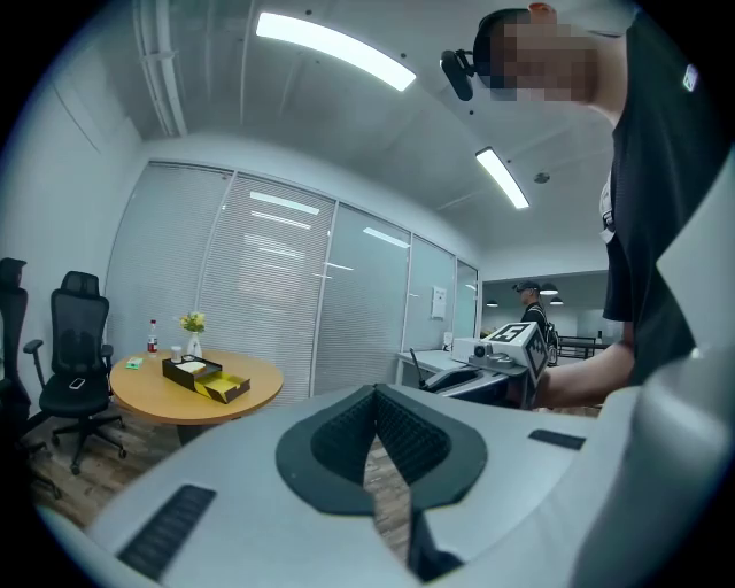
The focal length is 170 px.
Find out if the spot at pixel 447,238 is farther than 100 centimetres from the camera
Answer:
Yes
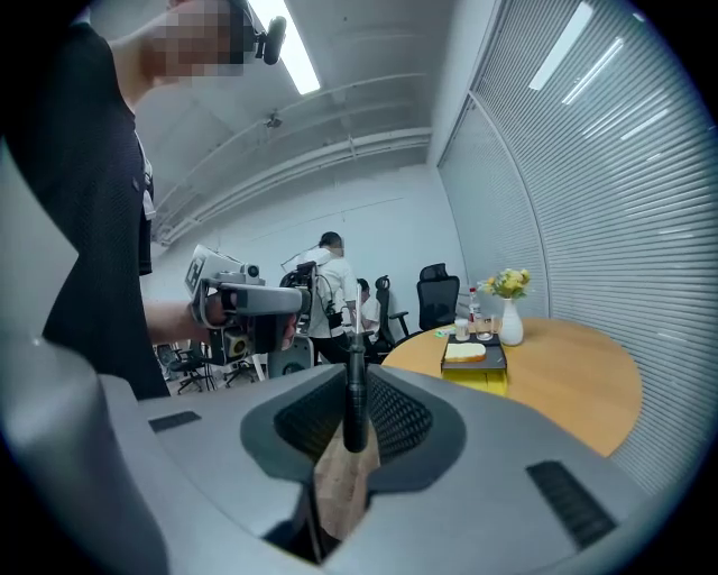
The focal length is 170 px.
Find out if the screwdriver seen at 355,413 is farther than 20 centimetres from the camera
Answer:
No
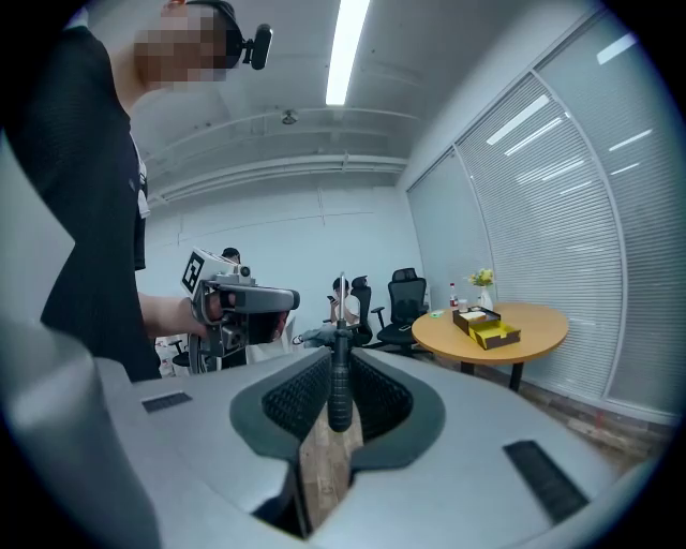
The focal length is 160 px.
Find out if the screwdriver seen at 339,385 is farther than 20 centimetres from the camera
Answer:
No
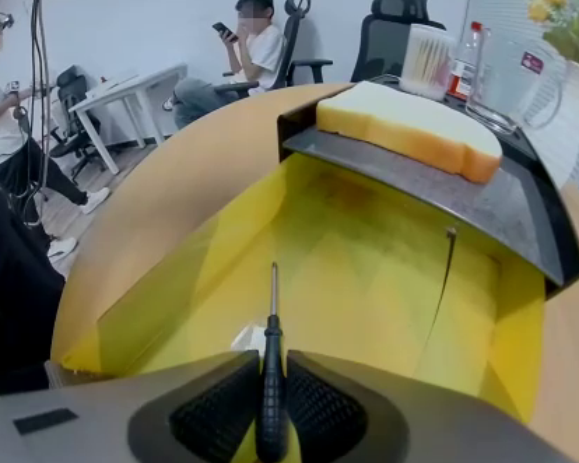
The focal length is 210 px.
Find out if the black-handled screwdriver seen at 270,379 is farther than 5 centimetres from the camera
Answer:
Yes
